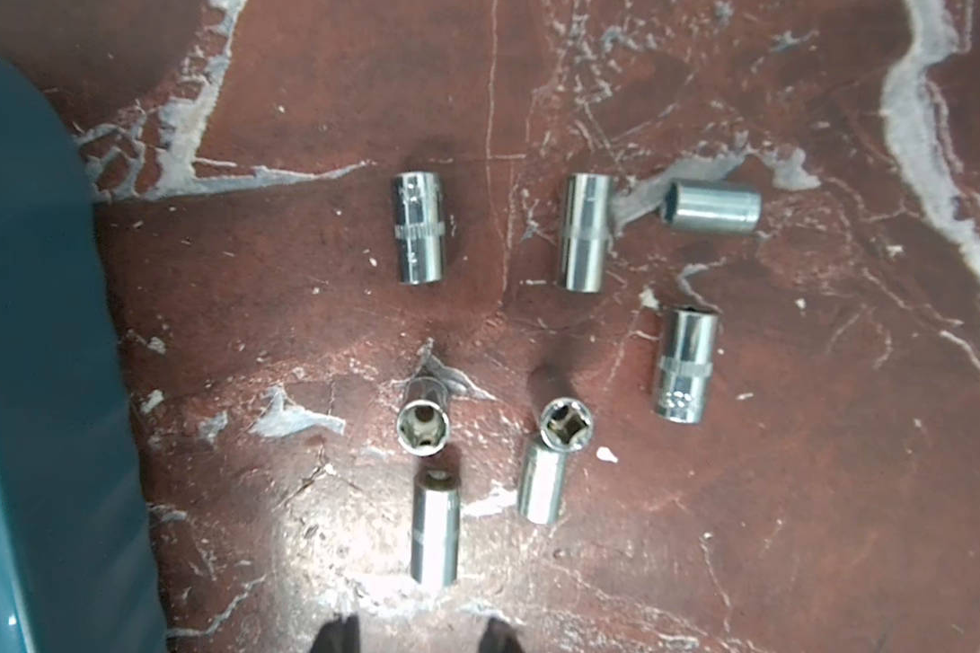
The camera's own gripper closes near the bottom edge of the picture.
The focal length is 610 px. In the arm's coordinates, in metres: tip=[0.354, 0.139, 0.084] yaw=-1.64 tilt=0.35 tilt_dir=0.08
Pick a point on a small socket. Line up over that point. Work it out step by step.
Small socket: at (422, 421)
Going straight down, the gripper lands at: (429, 487)
Error right in the picture ≈ -0.001 m
Error up in the picture ≈ 0.017 m
Picture right, in the arm's axes = (cos(yaw), sin(yaw)) = (cos(-1.64), sin(-1.64)) = (-0.069, -0.998)
Picture up, in the arm's axes = (-sin(yaw), cos(yaw)) = (0.998, -0.069)
Move = error right × picture right + error up × picture up = -0.001 × (-0.069, -0.998) + 0.017 × (0.998, -0.069) = (0.017, 0.000) m
Target = tip + move = (0.354, 0.139) + (0.017, 0.000) = (0.371, 0.139) m
Distance to move = √(0.017² + 0.000²) = 0.017 m
Lined up before moving (within 0.02 m)? 0.017 < 0.02, so yes
